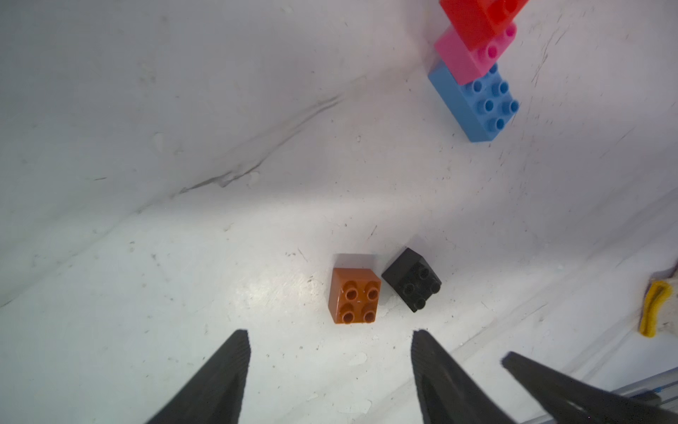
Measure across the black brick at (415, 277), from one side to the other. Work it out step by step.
Actual size ≈ 3.1 cm
Edges: (397, 293), (429, 265)
Apparent size = sqrt((429 - 397)^2 + (293 - 265)^2) = 43 px
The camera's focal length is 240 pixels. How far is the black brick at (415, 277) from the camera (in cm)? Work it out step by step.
Depth = focal length * actual size / apparent size = 240 * 3.1 / 43 = 17.3 cm
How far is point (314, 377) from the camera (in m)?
0.192
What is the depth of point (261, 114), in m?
0.150
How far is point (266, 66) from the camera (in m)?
0.146
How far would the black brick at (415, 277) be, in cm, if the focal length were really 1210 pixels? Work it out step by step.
Depth = focal length * actual size / apparent size = 1210 * 3.1 / 43 = 87.2 cm
